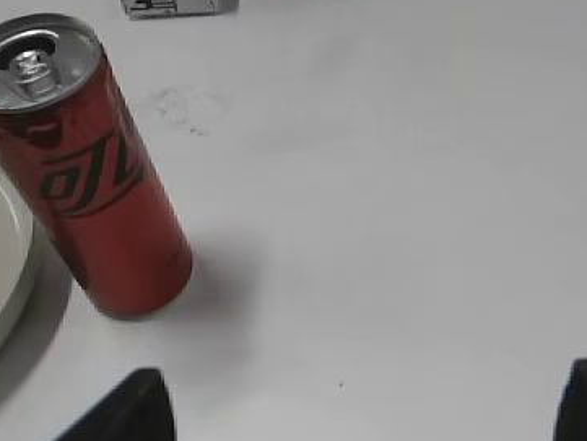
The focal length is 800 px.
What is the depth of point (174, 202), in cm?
43.8
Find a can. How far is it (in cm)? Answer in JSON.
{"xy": [80, 171], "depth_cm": 31.2}
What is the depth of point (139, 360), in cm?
38.0
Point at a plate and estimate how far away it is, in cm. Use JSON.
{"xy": [8, 238], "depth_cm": 41.4}
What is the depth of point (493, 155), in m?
0.438
